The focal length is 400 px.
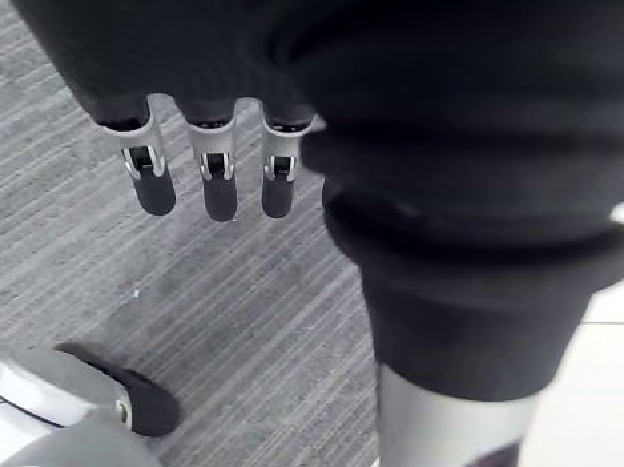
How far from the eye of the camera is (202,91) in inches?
3.24

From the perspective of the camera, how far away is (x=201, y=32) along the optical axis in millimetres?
67

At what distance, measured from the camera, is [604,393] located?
506mm

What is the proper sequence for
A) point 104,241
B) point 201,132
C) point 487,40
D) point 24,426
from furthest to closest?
point 104,241, point 24,426, point 201,132, point 487,40

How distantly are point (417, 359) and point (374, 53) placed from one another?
45 mm

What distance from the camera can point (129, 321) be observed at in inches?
20.48

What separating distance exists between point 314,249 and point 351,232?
54.8cm

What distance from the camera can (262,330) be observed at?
1.889 ft

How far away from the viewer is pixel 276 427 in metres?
0.57

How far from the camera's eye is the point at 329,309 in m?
0.61

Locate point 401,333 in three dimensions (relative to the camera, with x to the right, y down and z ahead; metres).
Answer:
(0.014, 0.016, 0.065)

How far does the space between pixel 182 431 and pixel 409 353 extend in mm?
560

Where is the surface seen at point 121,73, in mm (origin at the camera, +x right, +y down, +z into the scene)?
(-38, -32, 80)

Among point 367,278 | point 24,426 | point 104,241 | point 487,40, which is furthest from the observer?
point 104,241

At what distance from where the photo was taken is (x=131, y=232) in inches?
20.86

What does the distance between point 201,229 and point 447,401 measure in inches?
20.83

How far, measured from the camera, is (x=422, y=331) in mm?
61

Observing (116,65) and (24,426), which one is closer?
(116,65)

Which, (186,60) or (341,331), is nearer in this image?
(186,60)

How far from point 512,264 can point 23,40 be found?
2.121ft

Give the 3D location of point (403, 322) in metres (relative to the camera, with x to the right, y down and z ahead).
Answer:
(0.014, 0.014, 0.063)

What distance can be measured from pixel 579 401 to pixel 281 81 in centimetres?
61.3

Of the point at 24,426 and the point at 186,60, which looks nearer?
the point at 186,60
